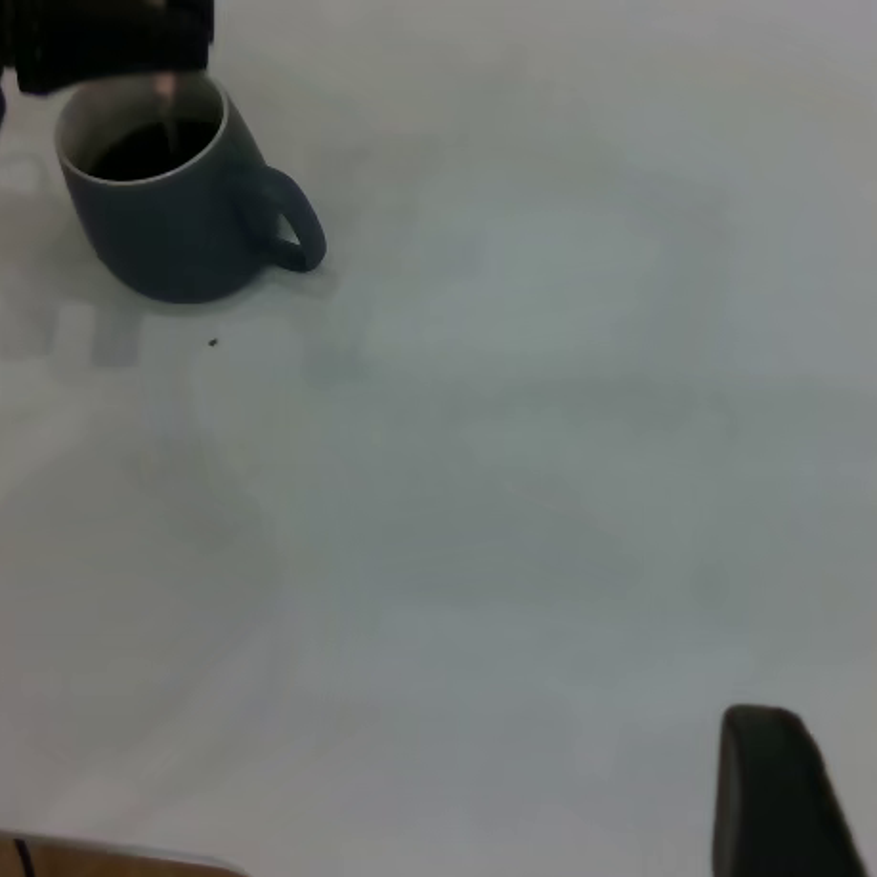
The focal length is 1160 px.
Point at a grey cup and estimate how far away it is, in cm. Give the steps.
Location: (188, 234)
Edge pixels: (78, 217), (261, 156)
Apparent size = sqrt((261 - 78)^2 + (217 - 156)^2) = 193 px
Physical size: about 7.9 cm
Distance from the camera = focal length * physical size / apparent size = 1160 * 7.9 / 193 = 47.5 cm
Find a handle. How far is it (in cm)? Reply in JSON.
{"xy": [268, 195], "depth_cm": 48.5}
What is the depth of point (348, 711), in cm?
43.6
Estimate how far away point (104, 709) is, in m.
0.439
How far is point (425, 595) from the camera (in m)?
0.457
